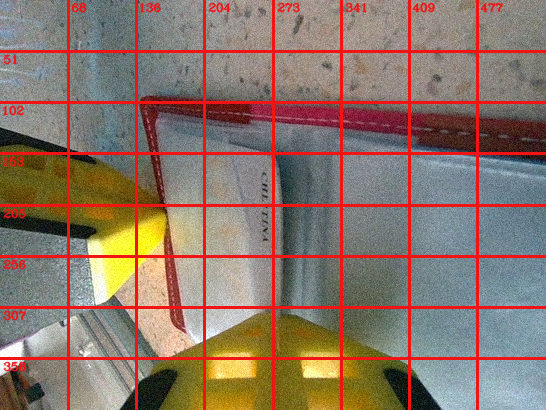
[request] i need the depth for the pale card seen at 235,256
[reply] The distance from the camera to the pale card seen at 235,256 is 106 mm.
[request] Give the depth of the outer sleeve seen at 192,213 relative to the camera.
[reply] As far as I can tell, the outer sleeve seen at 192,213 is 117 mm from the camera.
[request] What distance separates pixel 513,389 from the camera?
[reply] As far as I can tell, pixel 513,389 is 66 mm from the camera.
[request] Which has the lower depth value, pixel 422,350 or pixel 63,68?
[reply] Weighing pixel 422,350 against pixel 63,68 for camera distance, the nearer is pixel 422,350.
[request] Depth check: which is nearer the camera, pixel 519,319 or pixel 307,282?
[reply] Between pixel 519,319 and pixel 307,282, the one closer to the camera is pixel 519,319.
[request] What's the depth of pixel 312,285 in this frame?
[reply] The camera sees pixel 312,285 at a depth of 94 mm.
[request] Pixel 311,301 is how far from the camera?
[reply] The estimated depth of pixel 311,301 from the camera is 96 mm.
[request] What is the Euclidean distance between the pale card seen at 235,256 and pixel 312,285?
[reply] The distance of the pale card seen at 235,256 from pixel 312,285 is about 27 mm.
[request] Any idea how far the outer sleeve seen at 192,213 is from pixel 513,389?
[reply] The outer sleeve seen at 192,213 and pixel 513,389 are 98 mm apart.
